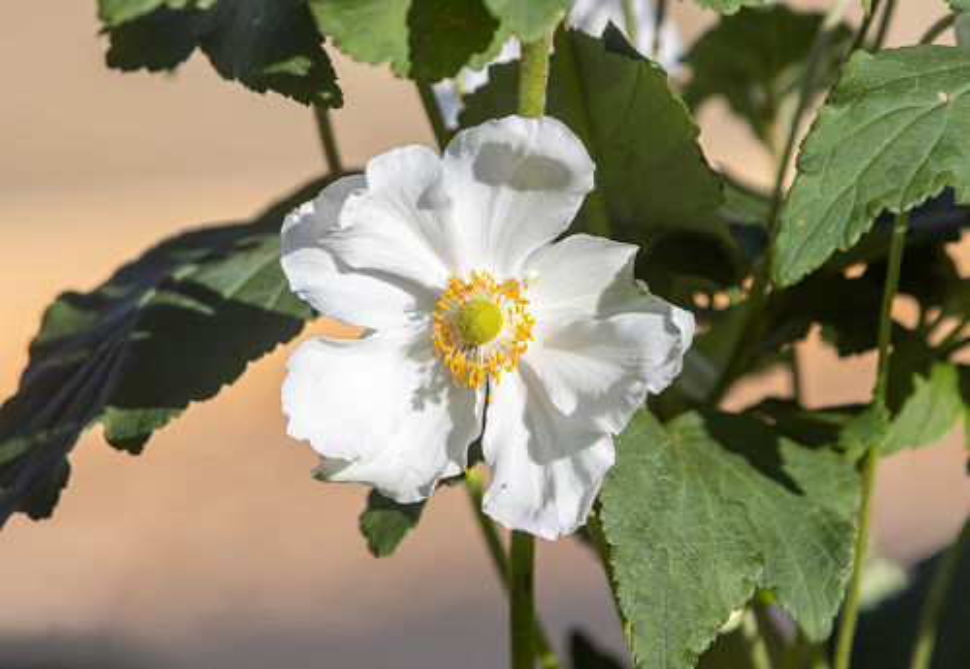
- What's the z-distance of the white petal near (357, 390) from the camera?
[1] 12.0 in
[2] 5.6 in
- 1
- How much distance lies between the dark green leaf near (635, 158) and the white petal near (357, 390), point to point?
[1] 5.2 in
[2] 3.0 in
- 2
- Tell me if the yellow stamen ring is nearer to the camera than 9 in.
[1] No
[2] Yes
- 1
